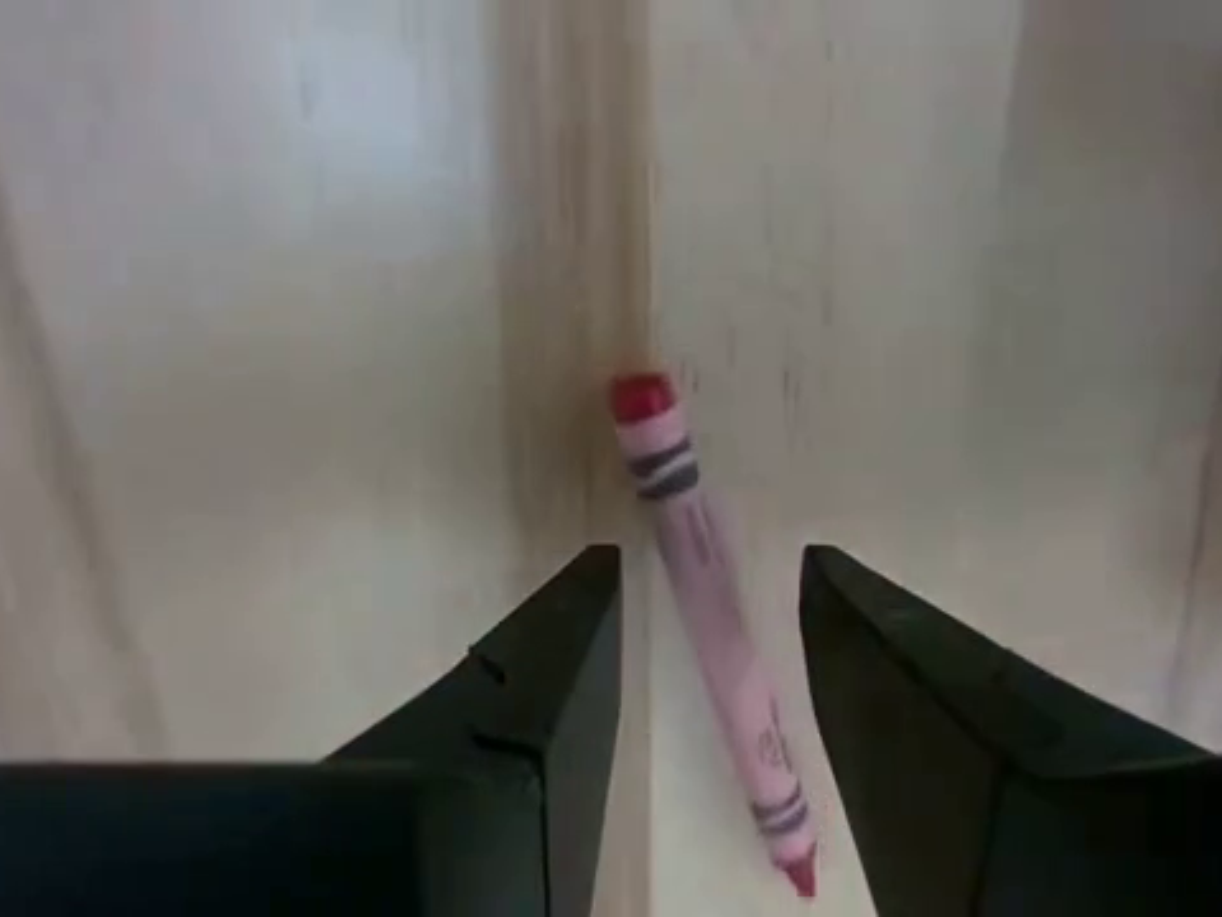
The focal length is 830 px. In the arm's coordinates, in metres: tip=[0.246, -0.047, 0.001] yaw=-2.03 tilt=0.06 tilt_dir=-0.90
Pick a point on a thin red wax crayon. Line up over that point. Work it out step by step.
Thin red wax crayon: pixel (711, 625)
Going straight down, the gripper lands at: (724, 563)
Offset right in the image ≈ -0.002 m
Offset up in the image ≈ -0.010 m
Image right, in the arm's axes = (cos(yaw), sin(yaw)) = (cos(-2.03), sin(-2.03)) = (-0.443, -0.896)
Image up, in the arm's axes = (-sin(yaw), cos(yaw)) = (0.896, -0.443)
Move = offset right × image right + offset up × image up = -0.002 × (-0.443, -0.896) + (-0.010) × (0.896, -0.443) = (-0.008, 0.006) m
Target = tip + move = (0.246, -0.047) + (-0.008, 0.006) = (0.238, -0.041) m
Distance to move = √((-0.008)² + 0.006²) = 0.010 m
Lined up already (within 0.02 m)? 0.010 < 0.02, so yes
